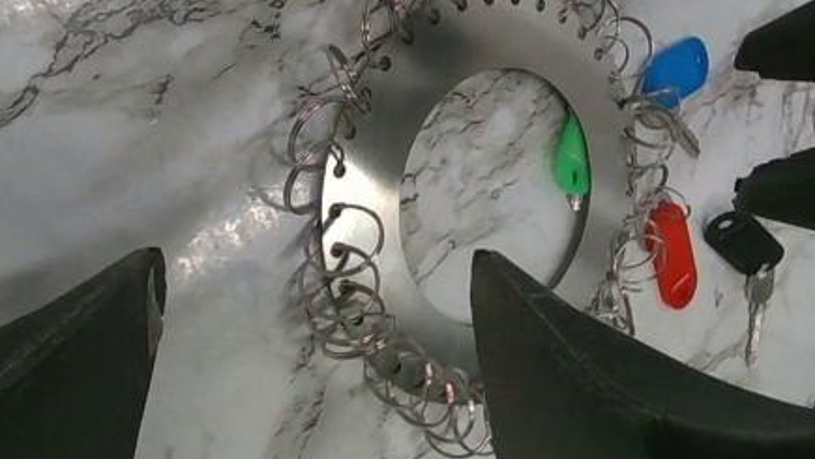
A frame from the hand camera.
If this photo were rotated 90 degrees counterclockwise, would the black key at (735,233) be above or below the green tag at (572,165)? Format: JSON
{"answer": "above"}
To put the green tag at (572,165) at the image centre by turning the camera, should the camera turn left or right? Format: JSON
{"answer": "right"}
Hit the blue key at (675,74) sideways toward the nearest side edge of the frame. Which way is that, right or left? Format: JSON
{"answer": "right"}
